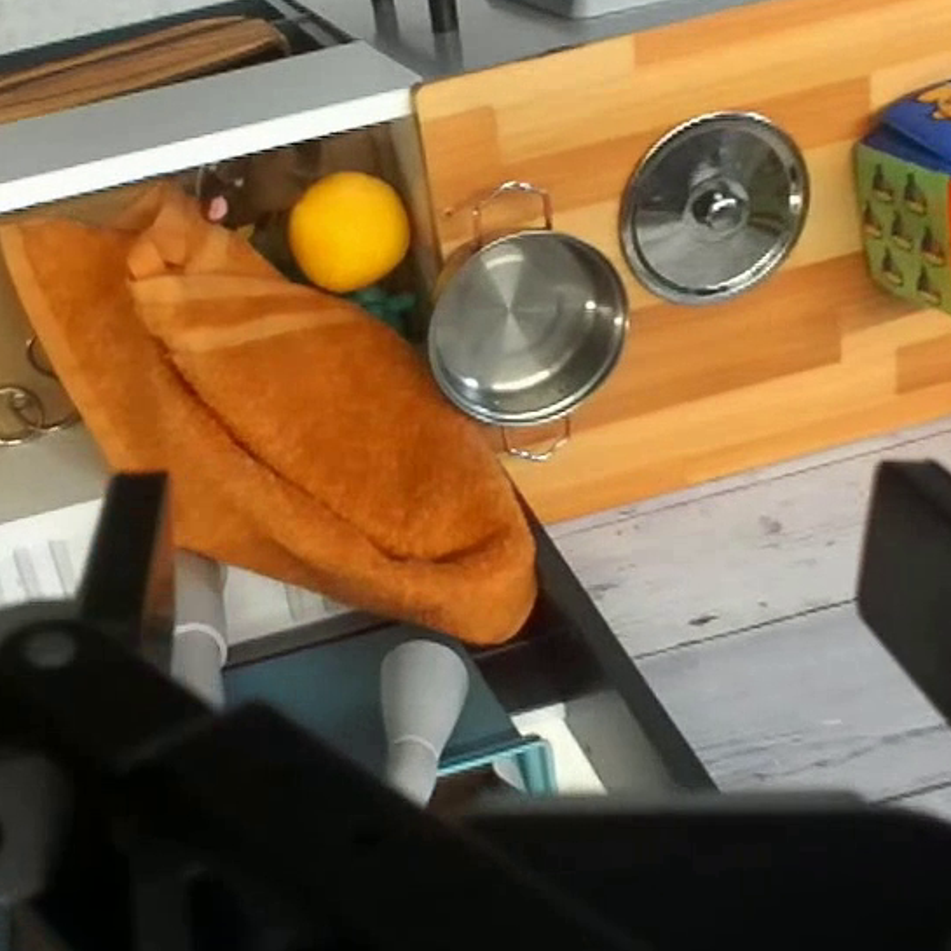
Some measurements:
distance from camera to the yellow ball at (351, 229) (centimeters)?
61.7 centimeters.
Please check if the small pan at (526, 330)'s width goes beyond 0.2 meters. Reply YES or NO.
NO.
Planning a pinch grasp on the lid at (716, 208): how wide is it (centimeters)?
9.5 centimeters.
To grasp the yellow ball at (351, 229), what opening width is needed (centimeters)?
5.8 centimeters.
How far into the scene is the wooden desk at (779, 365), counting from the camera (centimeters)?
64.5 centimeters.
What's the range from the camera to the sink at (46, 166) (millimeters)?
584 millimeters.
